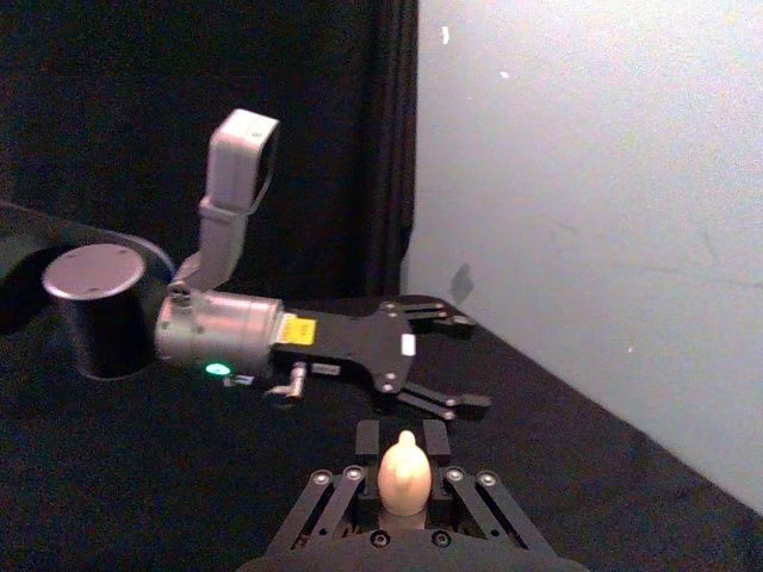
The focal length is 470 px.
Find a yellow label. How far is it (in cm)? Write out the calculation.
Pixel: (298, 330)
Edge pixels: (281, 328), (315, 333)
Size in pixels = √((315 - 281)² + (333 - 328)²) = 34 px
Actual size ≈ 2.3 cm
Depth = focal length · actual size / size in pixels = 470 · 2.3 / 34 = 31.8 cm
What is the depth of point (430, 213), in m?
0.888
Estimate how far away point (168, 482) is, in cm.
36.4
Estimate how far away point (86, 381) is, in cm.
48.7
